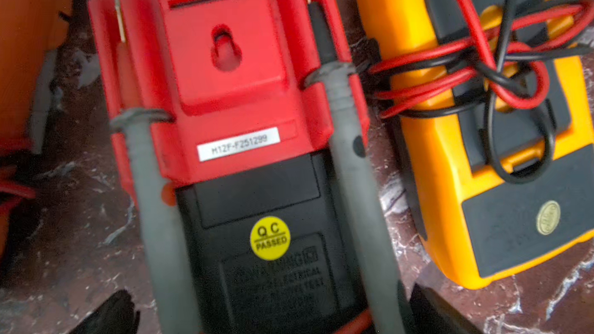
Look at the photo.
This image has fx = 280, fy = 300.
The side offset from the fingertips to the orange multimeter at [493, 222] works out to 8.6cm right.
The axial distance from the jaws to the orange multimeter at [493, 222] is 2.2cm.
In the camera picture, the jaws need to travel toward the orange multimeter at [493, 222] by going up.
